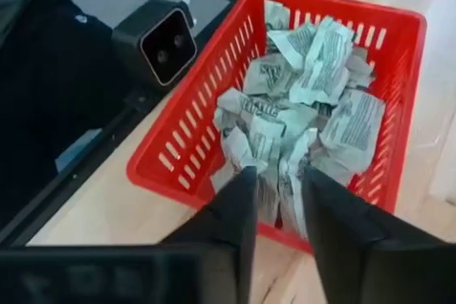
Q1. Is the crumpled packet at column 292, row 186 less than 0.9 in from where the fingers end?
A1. no

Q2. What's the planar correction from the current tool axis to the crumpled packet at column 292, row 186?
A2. right 0.2 in, down 0.8 in

